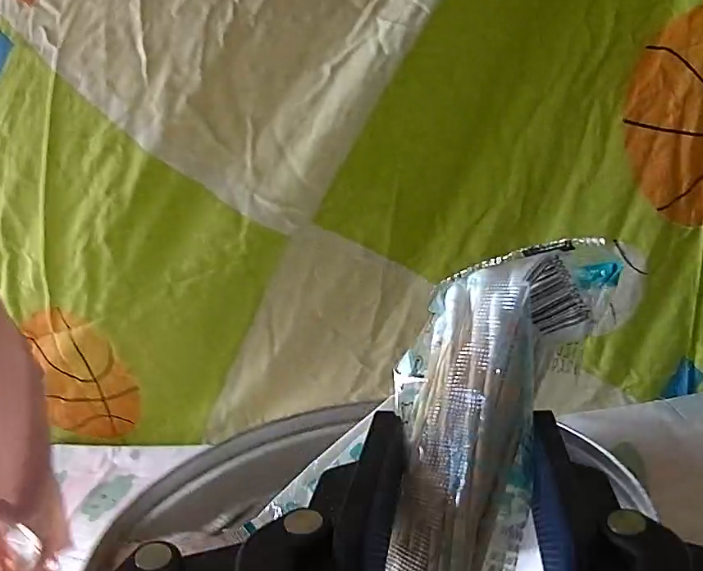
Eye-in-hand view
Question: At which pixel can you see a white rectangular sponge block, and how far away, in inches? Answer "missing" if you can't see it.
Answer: missing

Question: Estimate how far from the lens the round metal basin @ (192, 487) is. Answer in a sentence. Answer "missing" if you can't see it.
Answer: It's 11.1 in away.

